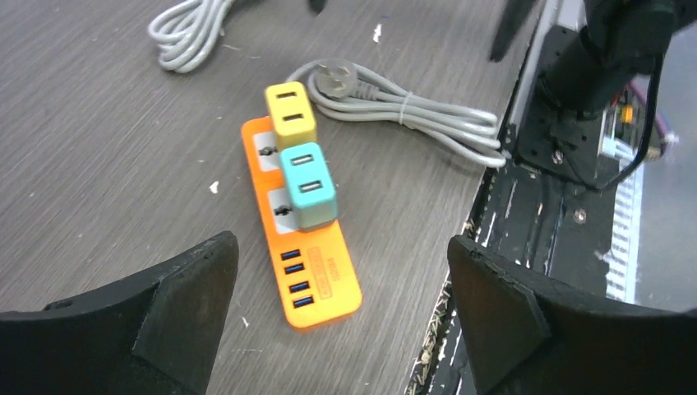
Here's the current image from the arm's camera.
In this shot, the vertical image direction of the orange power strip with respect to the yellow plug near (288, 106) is down.
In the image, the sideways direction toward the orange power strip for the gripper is left.
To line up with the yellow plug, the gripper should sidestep left.
